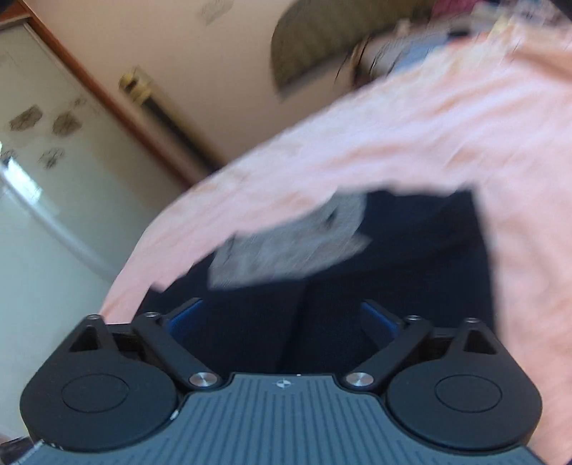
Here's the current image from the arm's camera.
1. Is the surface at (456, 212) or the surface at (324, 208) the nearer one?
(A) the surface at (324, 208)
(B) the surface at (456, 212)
B
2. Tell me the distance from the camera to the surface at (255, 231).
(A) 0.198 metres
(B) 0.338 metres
B
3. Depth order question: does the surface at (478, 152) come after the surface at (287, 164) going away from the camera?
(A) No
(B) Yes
A
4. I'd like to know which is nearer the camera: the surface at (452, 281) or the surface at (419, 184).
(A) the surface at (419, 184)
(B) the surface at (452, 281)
B
